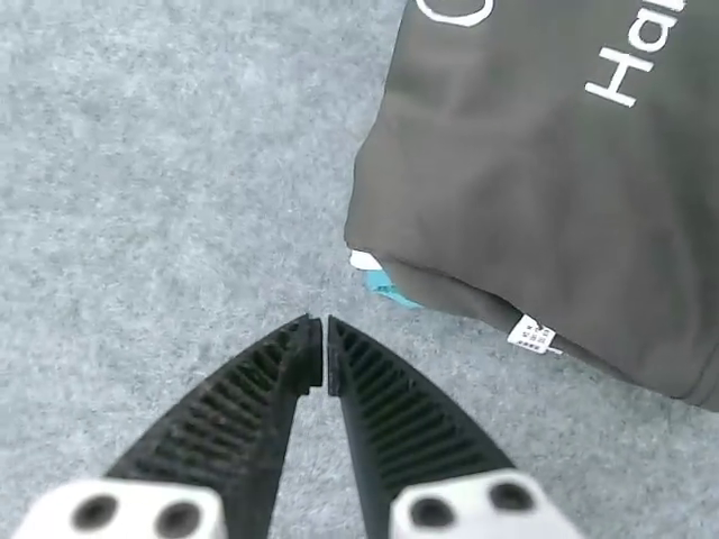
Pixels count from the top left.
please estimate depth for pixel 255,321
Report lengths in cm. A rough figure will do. It's 24 cm away.
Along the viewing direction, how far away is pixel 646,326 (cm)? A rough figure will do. I'd say 18 cm.
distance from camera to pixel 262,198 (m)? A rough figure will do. That's 0.23 m.
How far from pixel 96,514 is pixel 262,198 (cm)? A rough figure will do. They're about 17 cm apart.
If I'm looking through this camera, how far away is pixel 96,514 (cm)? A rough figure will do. It's 7 cm away.
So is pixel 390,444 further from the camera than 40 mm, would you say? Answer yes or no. Yes
